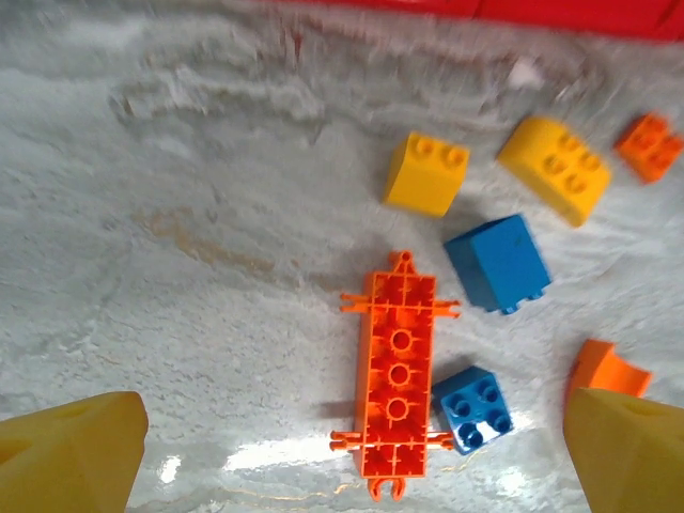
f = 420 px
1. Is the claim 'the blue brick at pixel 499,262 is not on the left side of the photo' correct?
Yes.
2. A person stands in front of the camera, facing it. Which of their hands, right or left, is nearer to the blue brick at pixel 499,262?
Left.
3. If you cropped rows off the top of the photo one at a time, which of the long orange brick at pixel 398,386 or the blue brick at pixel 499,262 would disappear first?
The blue brick.
